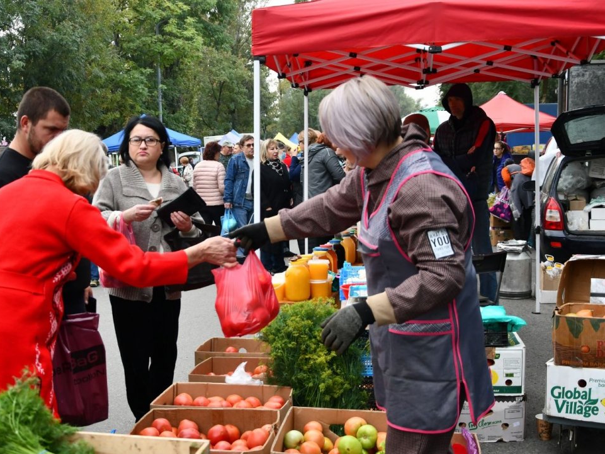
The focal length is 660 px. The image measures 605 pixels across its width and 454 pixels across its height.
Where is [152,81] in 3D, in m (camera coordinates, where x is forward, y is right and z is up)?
(37.12, -8.40, 8.15)

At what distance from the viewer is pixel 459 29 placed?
5.10 meters

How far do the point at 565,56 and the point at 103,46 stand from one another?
2442cm

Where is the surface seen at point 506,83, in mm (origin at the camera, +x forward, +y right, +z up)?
(30628, 9345, 6578)

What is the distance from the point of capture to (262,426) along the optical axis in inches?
144

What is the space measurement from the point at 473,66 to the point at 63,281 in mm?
6124

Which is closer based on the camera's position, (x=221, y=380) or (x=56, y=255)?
(x=56, y=255)

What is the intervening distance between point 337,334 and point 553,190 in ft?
21.1

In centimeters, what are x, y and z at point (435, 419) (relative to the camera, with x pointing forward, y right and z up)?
(229, 46, -66)

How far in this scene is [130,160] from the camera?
3974 millimetres

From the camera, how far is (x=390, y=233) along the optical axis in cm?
228

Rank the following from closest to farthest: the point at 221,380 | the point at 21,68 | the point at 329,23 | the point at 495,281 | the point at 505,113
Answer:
the point at 221,380 → the point at 329,23 → the point at 495,281 → the point at 505,113 → the point at 21,68

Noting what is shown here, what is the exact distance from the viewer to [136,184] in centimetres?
393

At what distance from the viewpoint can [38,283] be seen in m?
2.50

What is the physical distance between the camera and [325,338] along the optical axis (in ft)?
7.55

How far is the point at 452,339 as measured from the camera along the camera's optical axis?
90.3 inches

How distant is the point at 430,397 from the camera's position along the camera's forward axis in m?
2.29

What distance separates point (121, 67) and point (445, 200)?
98.7 feet

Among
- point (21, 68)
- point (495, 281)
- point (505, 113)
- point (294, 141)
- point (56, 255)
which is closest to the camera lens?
point (56, 255)

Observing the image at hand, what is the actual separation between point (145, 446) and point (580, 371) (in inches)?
111

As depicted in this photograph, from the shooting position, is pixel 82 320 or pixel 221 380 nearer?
pixel 82 320

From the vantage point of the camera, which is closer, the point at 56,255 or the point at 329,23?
the point at 56,255

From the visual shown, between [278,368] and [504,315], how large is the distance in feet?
5.10
